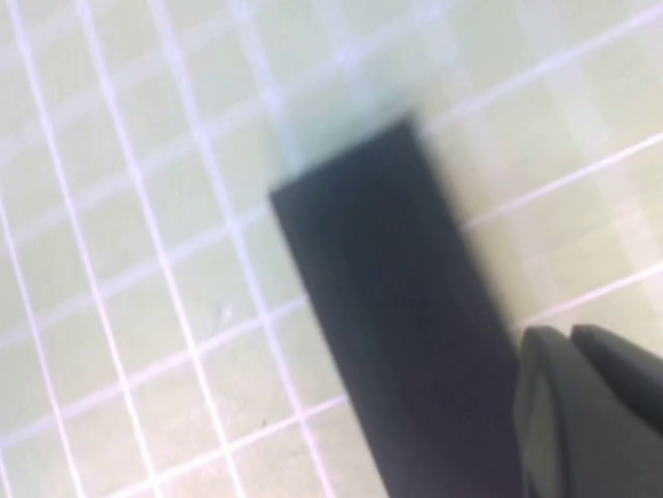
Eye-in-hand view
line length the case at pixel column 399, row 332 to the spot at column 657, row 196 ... 13.1 centimetres
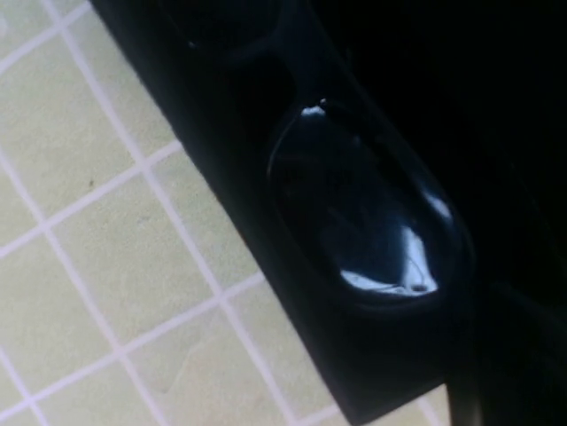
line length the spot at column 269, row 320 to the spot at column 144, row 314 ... 4.2 centimetres
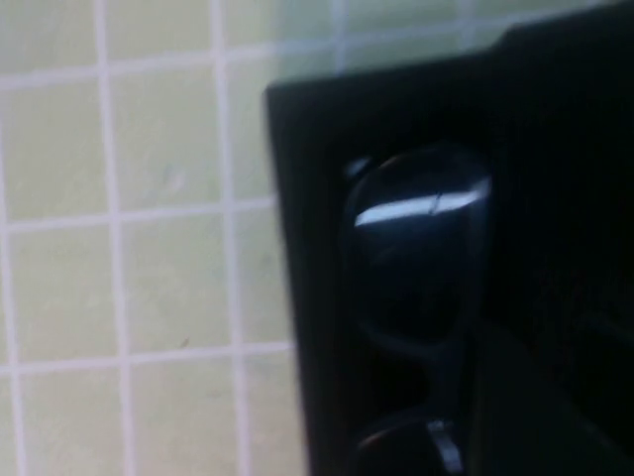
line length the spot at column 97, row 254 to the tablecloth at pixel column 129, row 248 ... 1.1 centimetres
